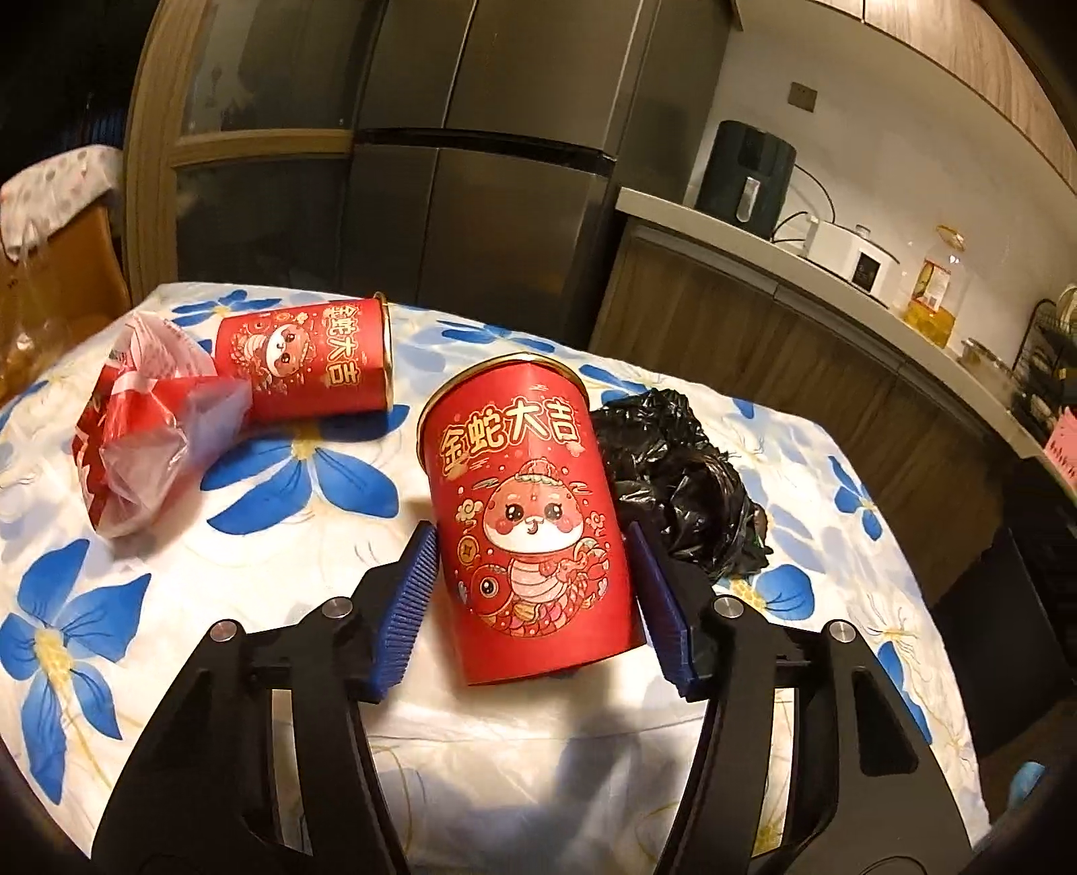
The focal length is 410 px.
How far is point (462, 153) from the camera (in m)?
0.673
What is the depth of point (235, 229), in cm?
72.8
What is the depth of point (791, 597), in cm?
16.3
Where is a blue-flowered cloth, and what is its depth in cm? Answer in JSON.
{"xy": [547, 773], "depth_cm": 8.9}
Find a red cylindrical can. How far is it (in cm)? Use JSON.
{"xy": [532, 551], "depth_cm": 9.4}
